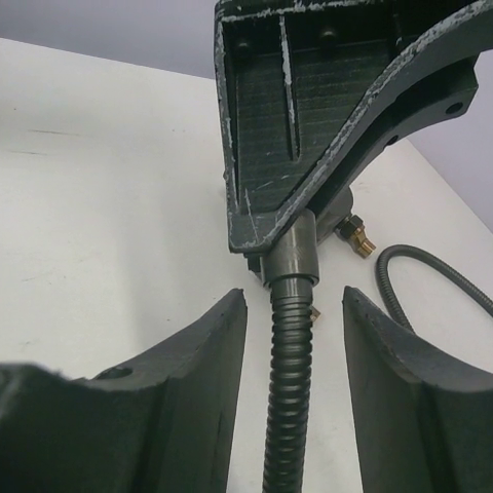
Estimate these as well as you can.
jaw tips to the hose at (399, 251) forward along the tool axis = 248 mm
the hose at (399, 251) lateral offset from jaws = right: 130 mm
